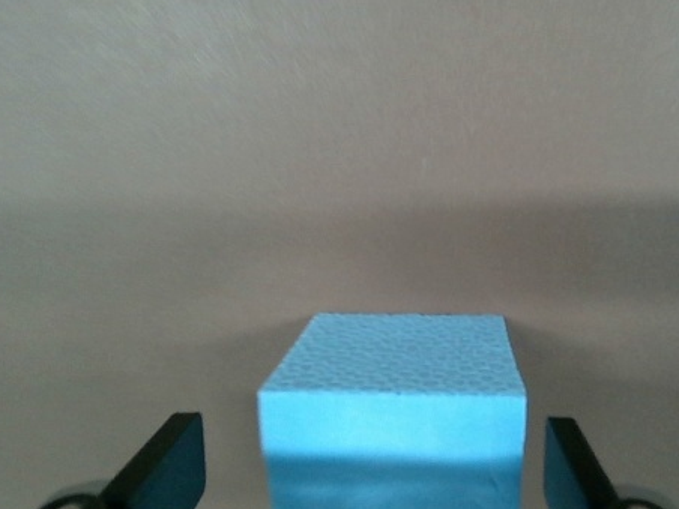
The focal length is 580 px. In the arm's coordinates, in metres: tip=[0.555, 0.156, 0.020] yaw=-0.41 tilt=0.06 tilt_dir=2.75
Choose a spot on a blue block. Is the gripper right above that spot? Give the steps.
Blue block: pixel (389, 458)
Going straight down, the gripper lands at: (380, 430)
Offset right in the image ~ 0.006 m
Offset up in the image ~ 0.009 m, after correcting for the viewing angle (in raw pixels, the point is below the landing spot)
Image right, in the arm's axes = (cos(yaw), sin(yaw)) = (cos(-0.41), sin(-0.41)) = (0.917, -0.399)
Image up, in the arm's axes = (-sin(yaw), cos(yaw)) = (0.399, 0.917)
Move = offset right * image right + offset up * image up = 0.006 * (0.917, -0.399) + 0.009 * (0.399, 0.917) = (0.009, 0.006) m
New position = tip + move = (0.555, 0.156) + (0.009, 0.006) = (0.564, 0.162) m
Distance to move = sqrt(0.009**2 + 0.006**2) = 0.011 m
Lined up (within 0.02 m)? 0.011 < 0.02, so yes
